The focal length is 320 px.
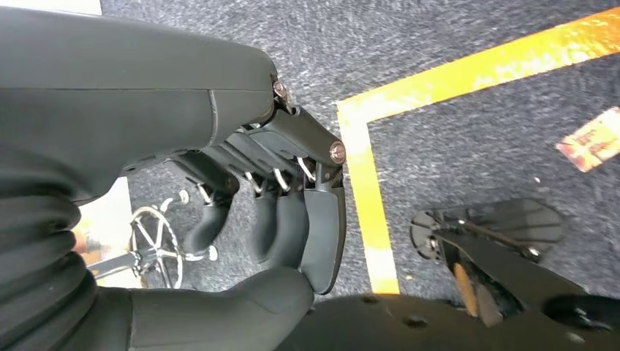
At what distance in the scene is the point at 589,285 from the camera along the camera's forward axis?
20.19 inches

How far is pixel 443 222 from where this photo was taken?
0.625 meters
